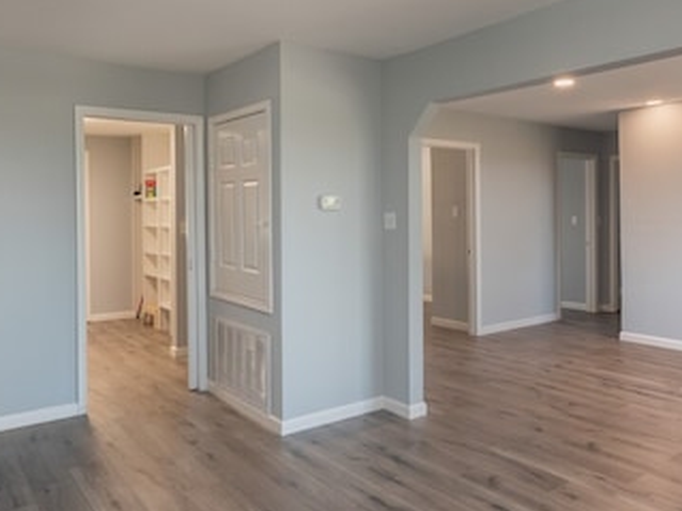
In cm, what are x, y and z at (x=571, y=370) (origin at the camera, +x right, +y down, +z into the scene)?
(204, 100, 532)

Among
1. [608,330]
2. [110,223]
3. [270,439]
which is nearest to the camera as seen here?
[270,439]

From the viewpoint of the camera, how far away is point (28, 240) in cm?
426

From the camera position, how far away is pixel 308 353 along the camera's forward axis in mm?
4090

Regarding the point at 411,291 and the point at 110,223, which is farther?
the point at 110,223

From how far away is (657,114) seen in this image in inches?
235

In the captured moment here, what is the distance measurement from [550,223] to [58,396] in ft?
18.8

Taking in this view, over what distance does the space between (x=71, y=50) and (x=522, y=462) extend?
12.5 ft

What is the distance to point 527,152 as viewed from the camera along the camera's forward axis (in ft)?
23.9

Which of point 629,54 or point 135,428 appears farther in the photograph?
point 135,428

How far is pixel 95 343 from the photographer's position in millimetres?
6894

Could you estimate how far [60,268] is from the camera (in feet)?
14.3

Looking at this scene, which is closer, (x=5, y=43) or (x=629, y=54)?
(x=629, y=54)

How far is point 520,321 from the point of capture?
23.9 feet

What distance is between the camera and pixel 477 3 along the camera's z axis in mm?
3039

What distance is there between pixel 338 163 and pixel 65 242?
1.97m

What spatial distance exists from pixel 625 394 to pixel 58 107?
15.1 feet

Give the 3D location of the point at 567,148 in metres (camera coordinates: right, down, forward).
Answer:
(2.98, -1.41, 7.72)

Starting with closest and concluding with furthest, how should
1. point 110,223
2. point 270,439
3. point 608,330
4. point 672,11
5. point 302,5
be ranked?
point 672,11, point 302,5, point 270,439, point 608,330, point 110,223

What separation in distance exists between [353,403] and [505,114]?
3968 millimetres

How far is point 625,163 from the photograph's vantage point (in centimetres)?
633

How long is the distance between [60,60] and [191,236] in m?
1.53

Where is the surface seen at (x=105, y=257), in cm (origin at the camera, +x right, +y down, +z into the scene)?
(-306, -1, 832)
